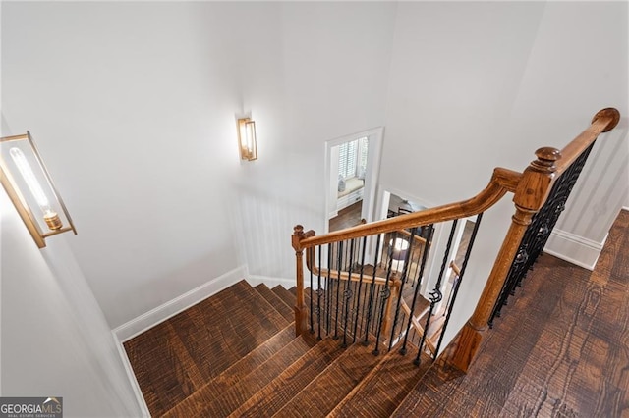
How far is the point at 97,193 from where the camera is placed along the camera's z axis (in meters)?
2.24

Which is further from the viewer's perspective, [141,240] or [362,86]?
[362,86]

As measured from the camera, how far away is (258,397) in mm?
1834

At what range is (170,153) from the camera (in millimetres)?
2471

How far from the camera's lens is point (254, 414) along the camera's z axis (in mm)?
1732

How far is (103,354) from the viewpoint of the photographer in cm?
183

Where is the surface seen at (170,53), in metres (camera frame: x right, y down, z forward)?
(-1.04, -1.13, 2.17)

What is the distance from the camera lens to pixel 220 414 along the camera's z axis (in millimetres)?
2115

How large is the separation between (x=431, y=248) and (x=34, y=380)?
15.8ft

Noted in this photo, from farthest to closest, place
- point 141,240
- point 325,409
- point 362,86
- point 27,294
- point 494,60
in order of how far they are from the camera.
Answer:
point 362,86 → point 494,60 → point 141,240 → point 325,409 → point 27,294

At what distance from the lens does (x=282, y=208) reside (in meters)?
3.61

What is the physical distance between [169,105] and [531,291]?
2915 mm

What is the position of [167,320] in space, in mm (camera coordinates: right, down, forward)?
(-1508, 1145, 3076)

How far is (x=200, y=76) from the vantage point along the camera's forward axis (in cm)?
238

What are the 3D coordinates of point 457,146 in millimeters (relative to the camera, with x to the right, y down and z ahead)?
(1751, -764, 3672)

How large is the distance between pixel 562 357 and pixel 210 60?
3003mm

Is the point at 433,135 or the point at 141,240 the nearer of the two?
the point at 141,240

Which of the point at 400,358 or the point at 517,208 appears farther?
the point at 400,358

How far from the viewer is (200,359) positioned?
272 centimetres

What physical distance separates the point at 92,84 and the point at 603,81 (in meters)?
3.43

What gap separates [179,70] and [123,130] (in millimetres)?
612

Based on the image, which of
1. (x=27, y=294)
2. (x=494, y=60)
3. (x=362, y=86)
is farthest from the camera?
(x=362, y=86)

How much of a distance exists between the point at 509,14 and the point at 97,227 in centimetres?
411
